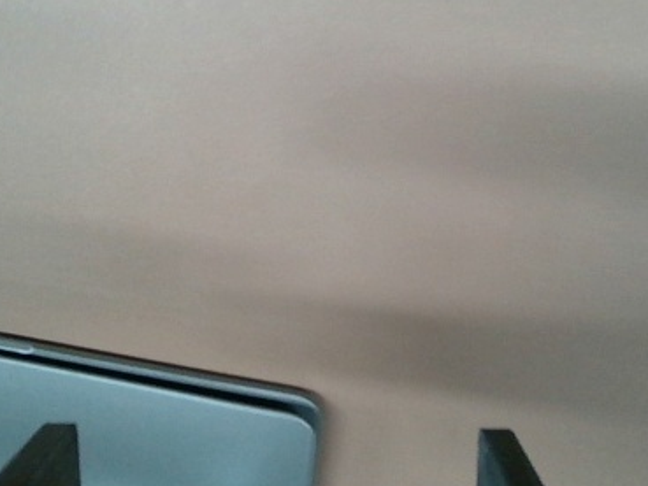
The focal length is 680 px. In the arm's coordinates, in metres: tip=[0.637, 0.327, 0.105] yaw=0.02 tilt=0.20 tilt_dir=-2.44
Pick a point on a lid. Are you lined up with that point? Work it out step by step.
Lid: at (165, 474)
Spot straight below the gripper: (340, 282)
Error right in the image ≈ -0.076 m
Error up in the image ≈ -0.089 m
Image right, in the arm's axes = (cos(yaw), sin(yaw)) = (cos(0.02), sin(0.02)) = (1.000, 0.020)
Image up, in the arm's axes = (-sin(yaw), cos(yaw)) = (-0.020, 1.000)
Move = error right · image right + error up · image up = -0.076 · (1.000, 0.020) + (-0.089) · (-0.020, 1.000) = (-0.074, -0.091) m
New position = tip + move = (0.637, 0.327) + (-0.074, -0.091) = (0.563, 0.236) m
Distance to move = √((-0.074)² + (-0.091)²) = 0.117 m
Lined up (within 0.02 m)? 0.117 ≥ 0.02, so no
